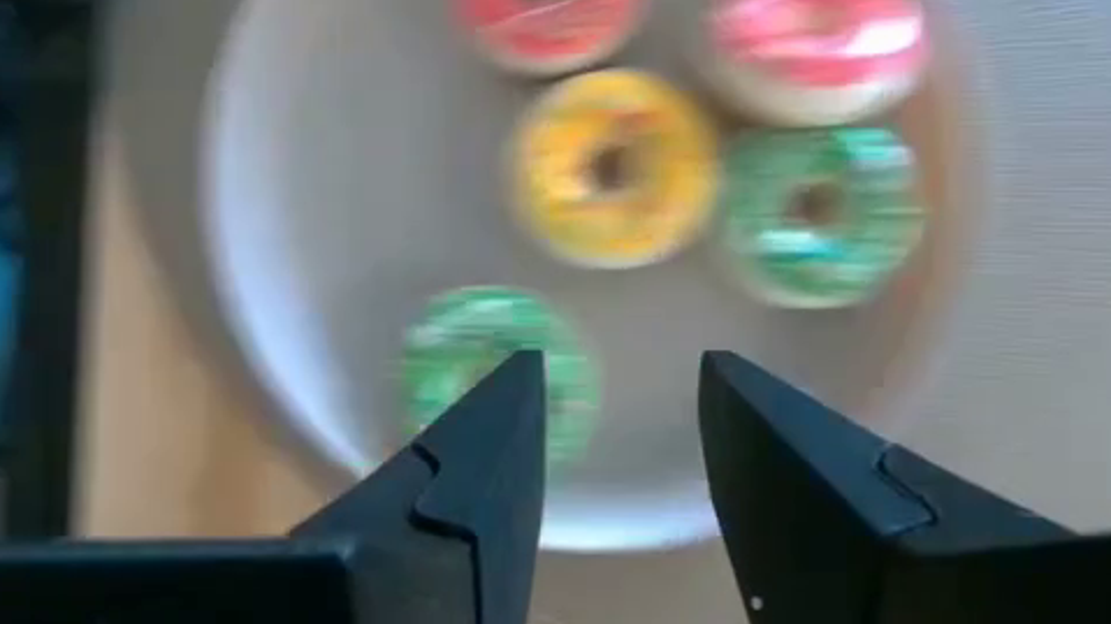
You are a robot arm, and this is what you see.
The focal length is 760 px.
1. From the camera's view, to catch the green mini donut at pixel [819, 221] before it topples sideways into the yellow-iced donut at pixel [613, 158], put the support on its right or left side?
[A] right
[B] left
[B]
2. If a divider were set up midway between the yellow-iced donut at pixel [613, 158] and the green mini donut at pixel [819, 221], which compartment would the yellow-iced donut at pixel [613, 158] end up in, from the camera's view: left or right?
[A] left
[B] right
[A]
